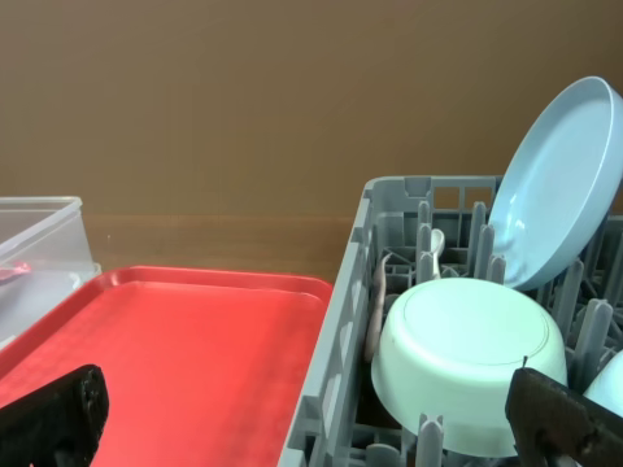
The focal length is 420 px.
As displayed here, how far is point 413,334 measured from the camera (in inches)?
9.71

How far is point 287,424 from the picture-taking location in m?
0.299

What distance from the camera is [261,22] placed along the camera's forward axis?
541 millimetres

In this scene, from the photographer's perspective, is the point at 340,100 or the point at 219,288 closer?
the point at 219,288

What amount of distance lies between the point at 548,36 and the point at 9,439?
592 millimetres

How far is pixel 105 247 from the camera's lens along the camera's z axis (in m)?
0.610

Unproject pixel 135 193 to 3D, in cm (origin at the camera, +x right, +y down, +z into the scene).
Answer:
(-29.4, -6.6, 69.8)

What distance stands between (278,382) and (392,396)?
12.0cm

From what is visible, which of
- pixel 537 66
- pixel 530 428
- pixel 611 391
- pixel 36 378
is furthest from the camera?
pixel 537 66

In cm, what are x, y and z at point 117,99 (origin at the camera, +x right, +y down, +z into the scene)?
(-29.2, -20.2, 62.7)

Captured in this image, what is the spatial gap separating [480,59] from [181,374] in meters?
0.485

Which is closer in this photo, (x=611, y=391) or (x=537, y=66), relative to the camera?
(x=611, y=391)

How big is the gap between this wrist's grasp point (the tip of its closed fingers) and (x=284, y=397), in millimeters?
245

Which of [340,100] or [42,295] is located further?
[340,100]

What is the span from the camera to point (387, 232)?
49.1 centimetres

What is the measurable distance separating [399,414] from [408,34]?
447mm

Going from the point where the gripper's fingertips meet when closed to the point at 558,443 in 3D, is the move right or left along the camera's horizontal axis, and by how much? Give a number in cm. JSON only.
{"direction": "right", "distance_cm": 4.7}

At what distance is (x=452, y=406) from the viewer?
0.220m

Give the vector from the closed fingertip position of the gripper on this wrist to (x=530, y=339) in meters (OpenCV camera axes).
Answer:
(0.121, 0.023, 0.135)

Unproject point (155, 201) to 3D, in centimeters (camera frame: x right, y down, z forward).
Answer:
(-26.1, -5.3, 69.8)

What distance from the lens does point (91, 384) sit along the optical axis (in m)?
0.088

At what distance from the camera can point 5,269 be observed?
0.388 m

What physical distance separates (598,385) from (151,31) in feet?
2.045

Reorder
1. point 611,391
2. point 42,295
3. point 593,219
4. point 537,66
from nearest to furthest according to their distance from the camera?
point 611,391 < point 593,219 < point 42,295 < point 537,66

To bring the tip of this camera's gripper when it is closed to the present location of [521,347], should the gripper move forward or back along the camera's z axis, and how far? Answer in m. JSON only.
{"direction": "forward", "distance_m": 0.131}

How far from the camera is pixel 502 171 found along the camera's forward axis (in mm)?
567

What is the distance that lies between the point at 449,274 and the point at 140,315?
0.320 metres
